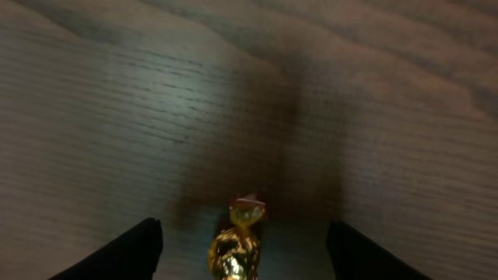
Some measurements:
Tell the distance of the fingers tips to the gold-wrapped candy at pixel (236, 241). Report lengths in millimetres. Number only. 9
